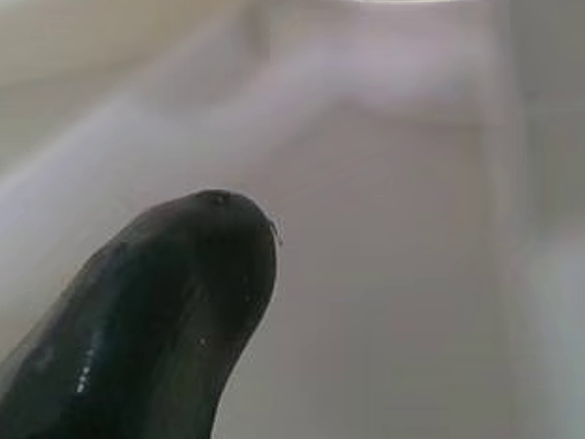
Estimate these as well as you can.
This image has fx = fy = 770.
Question: Say the depth of the point at 89,338.
Answer: 7 cm

Question: What's the depth to the point at 126,353?
Answer: 7 cm

Question: Tell me the distance from the viewpoint to the point at 190,346.
Answer: 8 cm

Question: What is the distance between the point at 179,340 and the point at 79,331, measured point to point?
Answer: 1 cm

Question: Find out if the point at 179,340 is farther than 3 cm from the camera
Write 1 for yes and 0 for no.
Answer: 1

Question: distance from camera to the point at 107,297?
Answer: 7 cm

